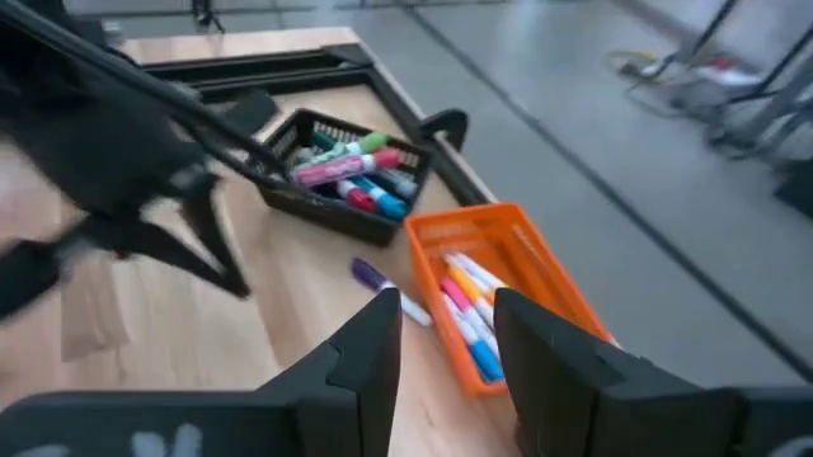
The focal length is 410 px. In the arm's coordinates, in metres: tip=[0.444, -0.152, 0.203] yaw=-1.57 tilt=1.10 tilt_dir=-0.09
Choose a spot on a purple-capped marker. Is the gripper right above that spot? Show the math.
Purple-capped marker: pixel (370, 274)
Spot straight below the gripper: below the picture
Gap right in the picture ~ -0.008 m
Gap up in the picture ~ 0.153 m
Picture right, in the arm's axes = (cos(yaw), sin(yaw)) = (cos(-1.57), sin(-1.57)) = (0.001, -1.000)
Picture up, in the arm's axes = (-sin(yaw), cos(yaw)) = (1.000, 0.001)
Move = gap right * picture right + gap up * picture up = -0.008 * (0.001, -1.000) + 0.153 * (1.000, 0.001) = (0.153, 0.008) m
New position = tip + move = (0.444, -0.152) + (0.153, 0.008) = (0.597, -0.144) m
Distance to move = sqrt(0.153**2 + 0.008**2) = 0.153 m
Lined up (within 0.02 m)? 0.153 >= 0.02, so no
